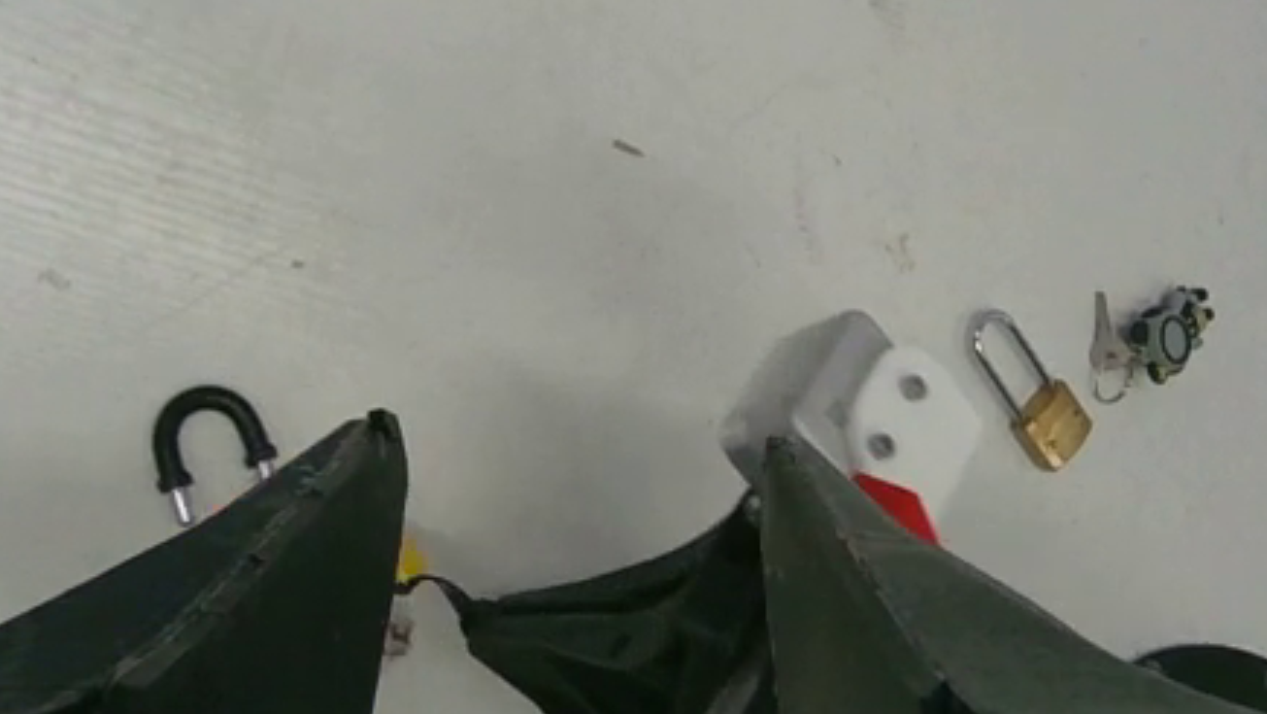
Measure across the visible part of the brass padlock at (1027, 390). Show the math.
Physical size ≈ 7.2 cm
Edge pixels: (979, 316), (1072, 457)
Size in pixels = sqrt((1072 - 979)^2 + (457 - 316)^2) = 169 px
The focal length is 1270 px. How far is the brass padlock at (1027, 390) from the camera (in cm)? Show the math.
Depth = focal length * physical size / size in pixels = 1270 * 7.2 / 169 = 54.1 cm
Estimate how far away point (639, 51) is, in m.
0.455
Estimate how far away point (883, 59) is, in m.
0.503
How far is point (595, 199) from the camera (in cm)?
44.8
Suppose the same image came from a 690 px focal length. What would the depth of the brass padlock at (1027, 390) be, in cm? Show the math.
Depth = focal length * physical size / size in pixels = 690 * 7.2 / 169 = 29.4 cm
